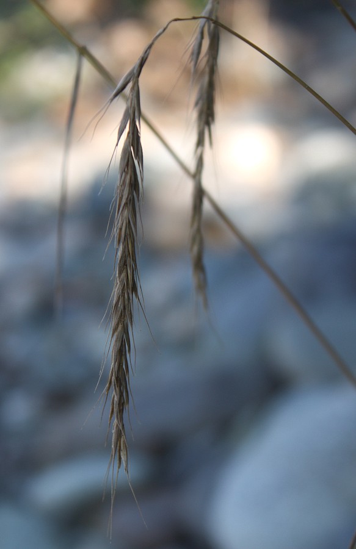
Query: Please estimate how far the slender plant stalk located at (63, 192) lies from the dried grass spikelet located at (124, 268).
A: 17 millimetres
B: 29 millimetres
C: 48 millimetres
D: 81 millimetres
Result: D
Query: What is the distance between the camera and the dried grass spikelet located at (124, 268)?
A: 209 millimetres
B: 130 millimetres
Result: A
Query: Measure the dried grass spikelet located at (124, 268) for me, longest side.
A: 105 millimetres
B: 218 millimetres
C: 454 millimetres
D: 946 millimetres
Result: A
